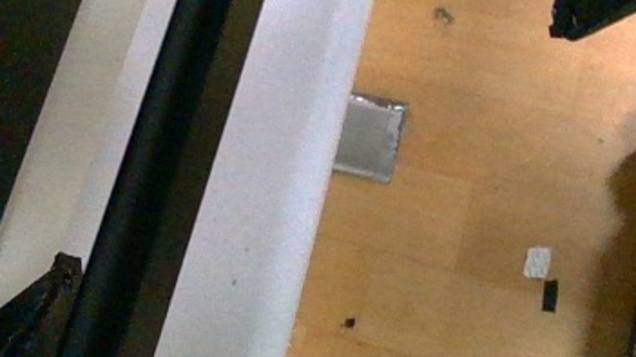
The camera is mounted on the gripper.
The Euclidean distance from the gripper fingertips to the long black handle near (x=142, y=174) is 3 cm.
